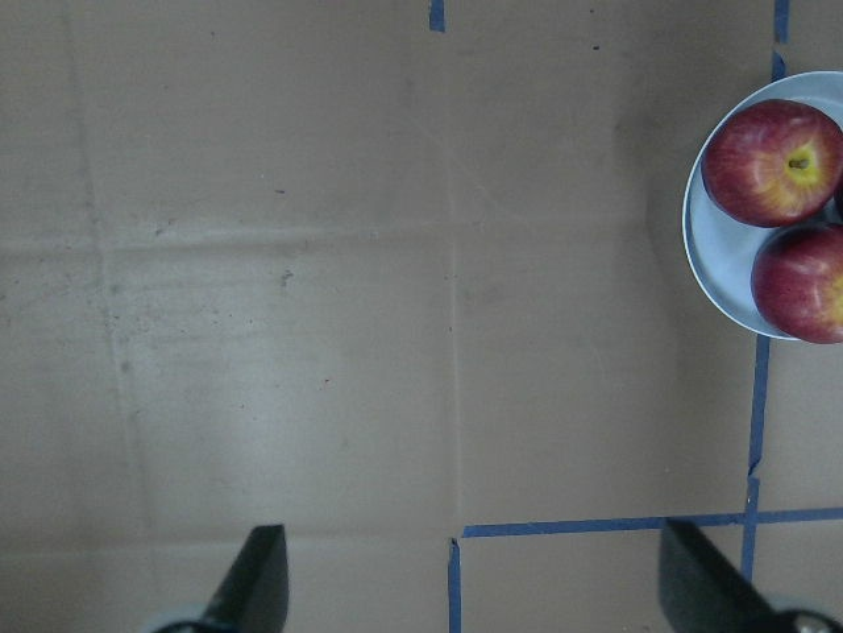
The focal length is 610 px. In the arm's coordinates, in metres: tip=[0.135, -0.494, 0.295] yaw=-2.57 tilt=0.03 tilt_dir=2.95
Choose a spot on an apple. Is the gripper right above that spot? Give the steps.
Apple: pixel (773, 158)
Spot straight below the gripper: (436, 348)
Gap right in the image ≈ 0.204 m
Gap up in the image ≈ 0.122 m
Image right, in the arm's axes = (cos(yaw), sin(yaw)) = (cos(-2.57), sin(-2.57)) = (-0.841, -0.541)
Image up, in the arm's axes = (-sin(yaw), cos(yaw)) = (0.541, -0.841)
Move = gap right * image right + gap up * image up = 0.204 * (-0.841, -0.541) + 0.122 * (0.541, -0.841) = (-0.106, -0.213) m
New position = tip + move = (0.135, -0.494) + (-0.106, -0.213) = (0.029, -0.707) m
Distance to move = sqrt((-0.106)^2 + (-0.213)^2) = 0.238 m
Lined up (within 0.02 m)? 0.238 >= 0.02, so no
